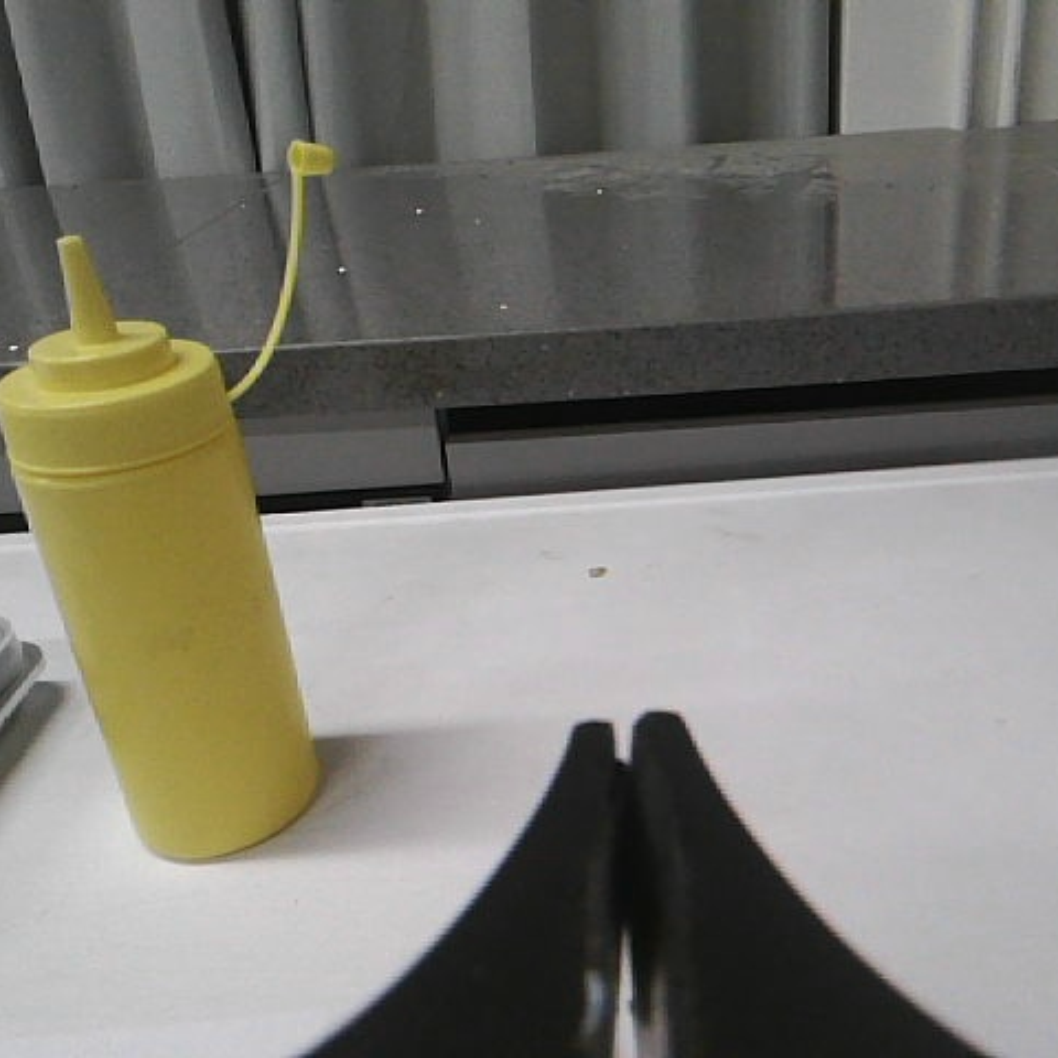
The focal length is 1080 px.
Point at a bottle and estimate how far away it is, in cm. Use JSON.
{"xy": [131, 468], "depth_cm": 30.7}
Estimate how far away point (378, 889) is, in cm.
35.2
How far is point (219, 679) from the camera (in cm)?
34.2
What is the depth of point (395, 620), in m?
0.500
